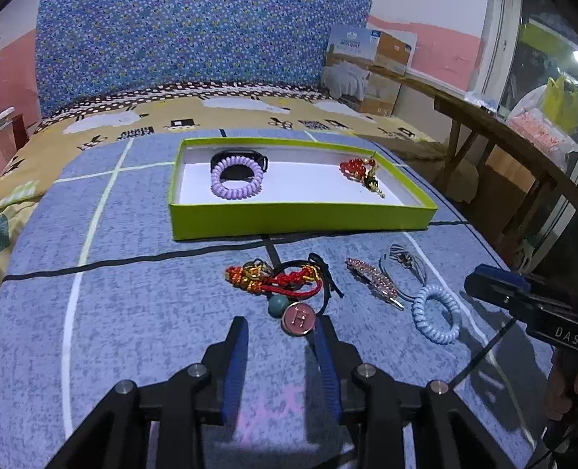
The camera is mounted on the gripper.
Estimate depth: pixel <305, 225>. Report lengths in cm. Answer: approximately 20.9 cm
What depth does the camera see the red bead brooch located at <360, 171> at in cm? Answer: approximately 31.7 cm
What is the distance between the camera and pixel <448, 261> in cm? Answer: approximately 23.4 cm
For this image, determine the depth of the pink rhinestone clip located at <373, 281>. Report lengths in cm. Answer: approximately 18.5 cm
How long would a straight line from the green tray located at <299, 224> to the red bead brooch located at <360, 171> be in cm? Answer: approximately 16.0 cm
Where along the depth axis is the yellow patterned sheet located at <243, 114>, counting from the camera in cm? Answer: approximately 75.4 cm
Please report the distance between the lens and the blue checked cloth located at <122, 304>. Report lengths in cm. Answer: approximately 13.1 cm
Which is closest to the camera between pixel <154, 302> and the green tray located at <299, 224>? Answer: pixel <154, 302>
